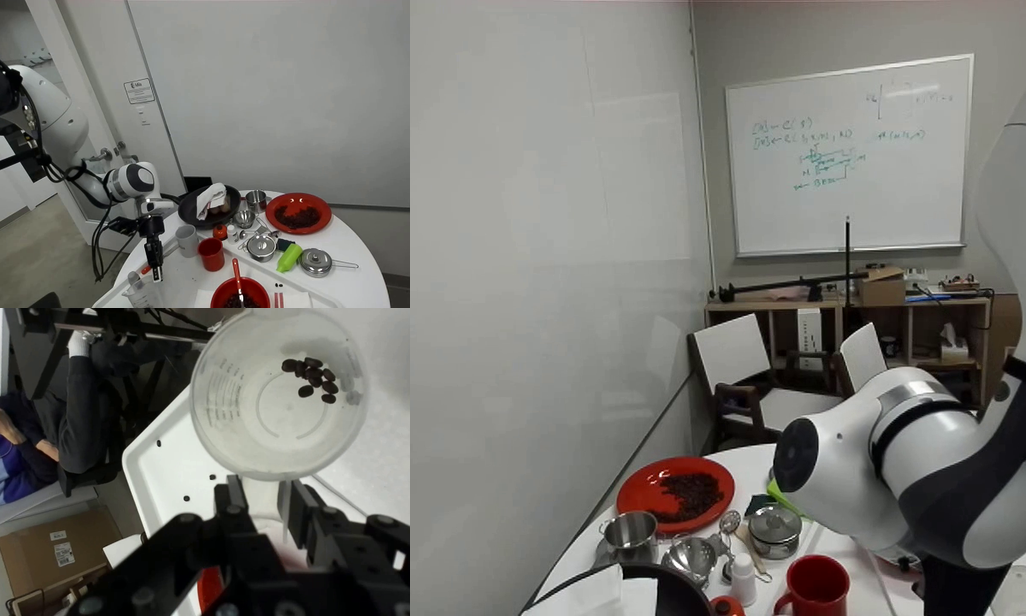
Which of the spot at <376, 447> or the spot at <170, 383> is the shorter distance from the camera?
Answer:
the spot at <376, 447>
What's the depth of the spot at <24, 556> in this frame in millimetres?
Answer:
2135 millimeters
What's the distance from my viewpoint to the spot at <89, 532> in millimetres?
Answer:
2402 millimeters
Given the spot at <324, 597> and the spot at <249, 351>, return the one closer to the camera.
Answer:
the spot at <324, 597>
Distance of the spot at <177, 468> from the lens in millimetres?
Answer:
497 millimeters
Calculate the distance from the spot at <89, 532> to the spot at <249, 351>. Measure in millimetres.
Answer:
2487 millimeters
